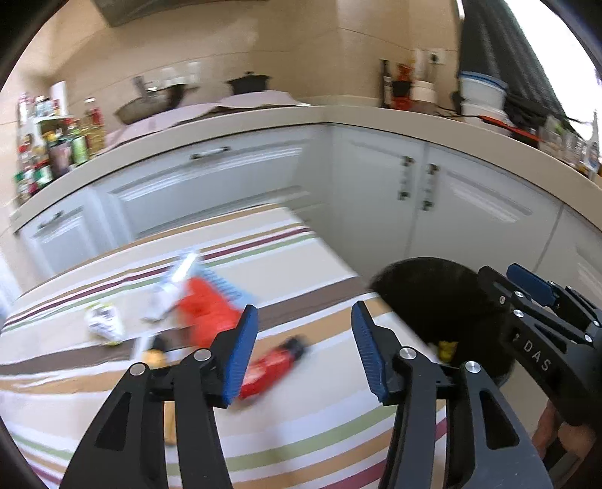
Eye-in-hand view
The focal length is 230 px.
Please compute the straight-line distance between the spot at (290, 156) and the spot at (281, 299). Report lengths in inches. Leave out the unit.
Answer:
24.3
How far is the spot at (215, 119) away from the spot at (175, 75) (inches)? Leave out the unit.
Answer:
22.9
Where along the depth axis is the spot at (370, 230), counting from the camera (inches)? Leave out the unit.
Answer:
29.2
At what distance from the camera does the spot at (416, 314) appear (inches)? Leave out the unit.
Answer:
16.0
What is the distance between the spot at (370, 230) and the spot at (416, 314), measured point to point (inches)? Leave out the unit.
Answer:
15.3
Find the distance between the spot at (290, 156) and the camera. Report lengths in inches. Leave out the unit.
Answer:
28.7
